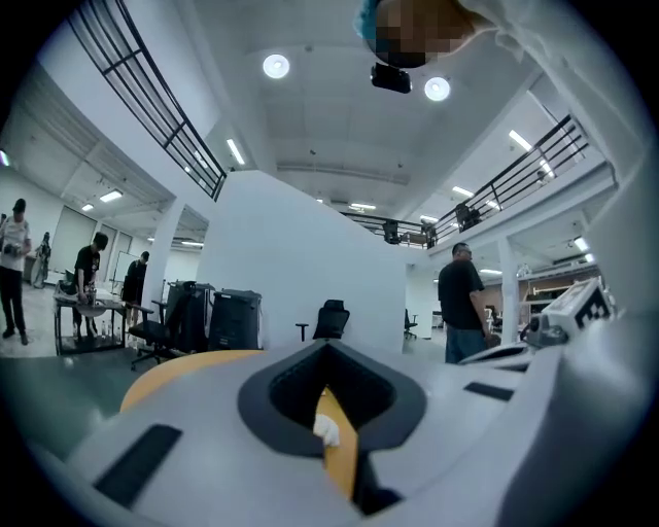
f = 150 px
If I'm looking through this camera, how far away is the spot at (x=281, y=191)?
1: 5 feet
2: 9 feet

2

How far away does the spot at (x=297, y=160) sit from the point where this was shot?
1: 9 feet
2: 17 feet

2

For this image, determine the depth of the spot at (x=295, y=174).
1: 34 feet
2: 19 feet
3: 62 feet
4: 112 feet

2

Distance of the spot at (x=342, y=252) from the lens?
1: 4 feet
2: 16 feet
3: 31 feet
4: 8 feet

4

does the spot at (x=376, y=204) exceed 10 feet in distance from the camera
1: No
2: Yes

2

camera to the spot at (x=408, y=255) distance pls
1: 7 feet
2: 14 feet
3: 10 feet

2

